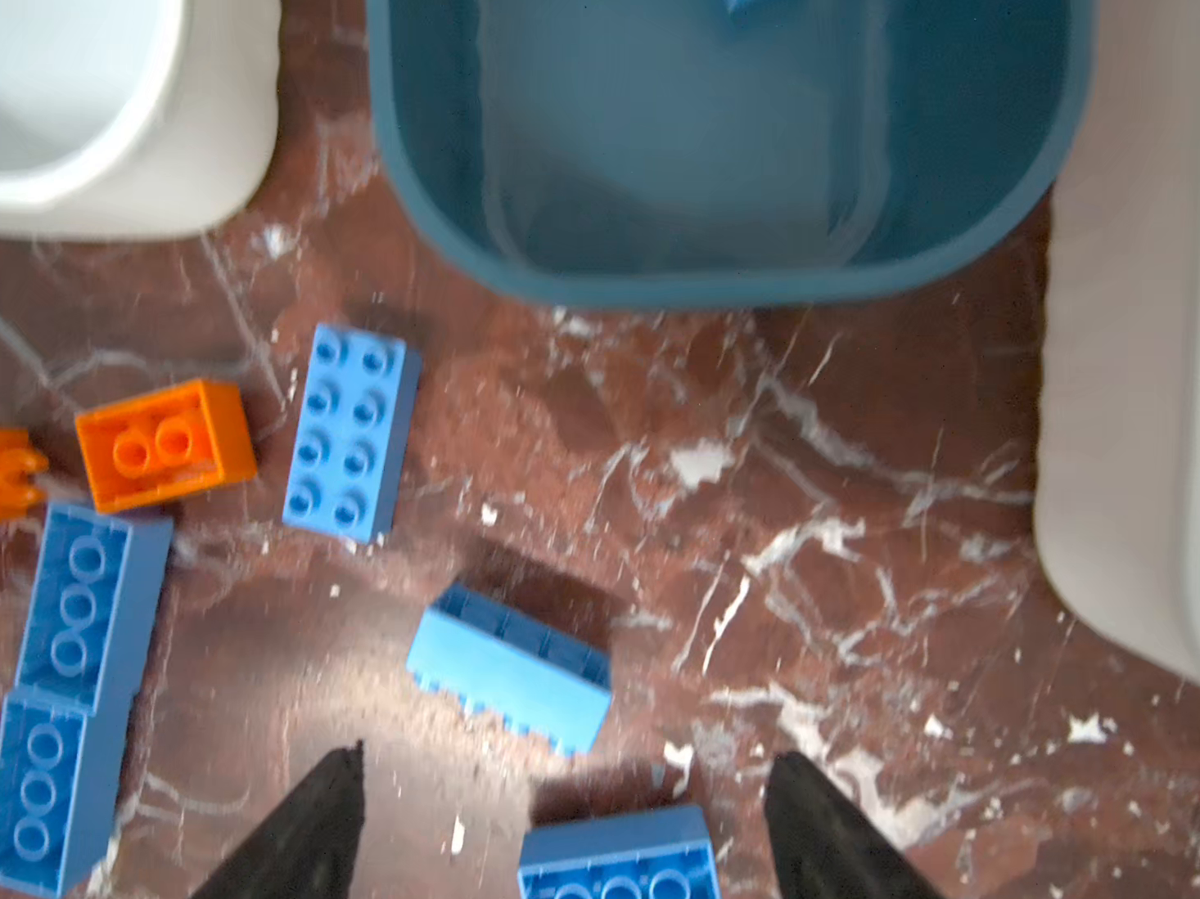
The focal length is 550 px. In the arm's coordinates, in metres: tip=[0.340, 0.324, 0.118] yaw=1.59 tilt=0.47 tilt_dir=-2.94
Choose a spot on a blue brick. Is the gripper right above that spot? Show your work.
Blue brick: pixel (618, 880)
Spot straight below the gripper: (578, 607)
Gap right in the image ≈ 0.013 m
Gap up in the image ≈ -0.079 m
Image right, in the arm's axes = (cos(yaw), sin(yaw)) = (cos(1.59), sin(1.59)) = (-0.019, 1.000)
Image up, in the arm's axes = (-sin(yaw), cos(yaw)) = (-1.000, -0.019)
Move = gap right · image right + gap up · image up = 0.013 · (-0.019, 1.000) + (-0.079) · (-1.000, -0.019) = (0.079, 0.015) m
Goal = tip + move = (0.340, 0.324) + (0.079, 0.015) = (0.419, 0.339) m
Length of the move = √(0.079² + 0.015²) = 0.080 m
Lined up (within 0.02 m)? 0.080 ≥ 0.02, so no
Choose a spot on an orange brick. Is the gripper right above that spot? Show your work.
Orange brick: pixel (165, 444)
Spot straight below the gripper: (578, 607)
Gap right in the image ≈ -0.141 m
Gap up in the image ≈ 0.056 m
Image right, in the arm's axes = (cos(yaw), sin(yaw)) = (cos(1.59), sin(1.59)) = (-0.019, 1.000)
Image up, in the arm's axes = (-sin(yaw), cos(yaw)) = (-1.000, -0.019)
Move = gap right · image right + gap up · image up = -0.141 · (-0.019, 1.000) + 0.056 · (-1.000, -0.019) = (-0.053, -0.142) m
Goal = tip + move = (0.340, 0.324) + (-0.053, -0.142) = (0.287, 0.182) m
Length of the move = √((-0.053)² + (-0.142)²) = 0.152 m
Lined up (within 0.02 m)? 0.152 ≥ 0.02, so no
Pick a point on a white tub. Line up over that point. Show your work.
White tub: pixel (7, 100)
Spot straight below the gripper: (578, 607)
Gap right in the image ≈ -0.214 m
Gap up in the image ≈ 0.179 m
Image right, in the arm's axes = (cos(yaw), sin(yaw)) = (cos(1.59), sin(1.59)) = (-0.019, 1.000)
Image up, in the arm's axes = (-sin(yaw), cos(yaw)) = (-1.000, -0.019)
Move = gap right · image right + gap up · image up = -0.214 · (-0.019, 1.000) + 0.179 · (-1.000, -0.019) = (-0.175, -0.217) m
Goal = tip + move = (0.340, 0.324) + (-0.175, -0.217) = (0.165, 0.107) m
Length of the move = √((-0.175)² + (-0.217)²) = 0.279 m
Lined up before moving (within 0.02 m)? 0.279 ≥ 0.02, so no
